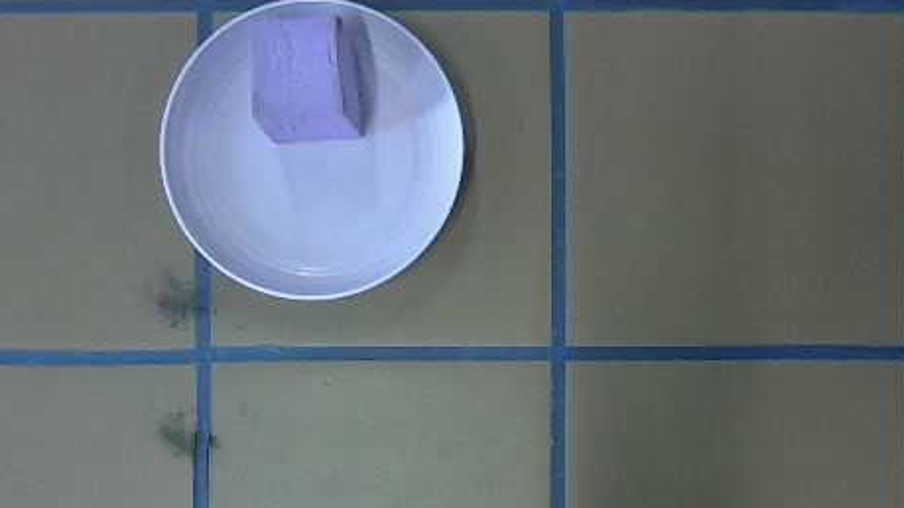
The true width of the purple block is 0.066 m.
